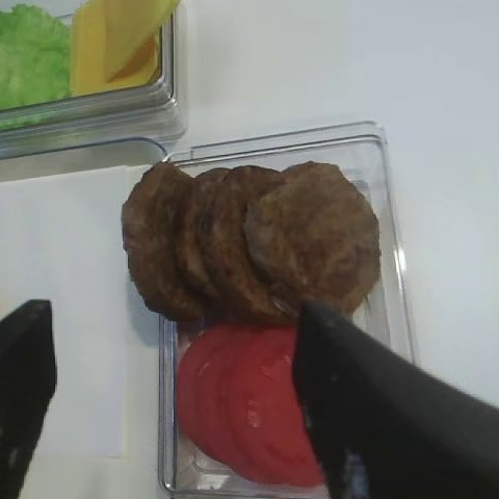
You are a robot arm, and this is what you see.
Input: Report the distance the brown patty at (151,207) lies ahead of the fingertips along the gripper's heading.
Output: 16.0 centimeters.
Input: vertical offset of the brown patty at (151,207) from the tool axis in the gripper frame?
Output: 2.1 centimeters down.
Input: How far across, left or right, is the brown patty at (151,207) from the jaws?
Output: 1.2 centimeters left.
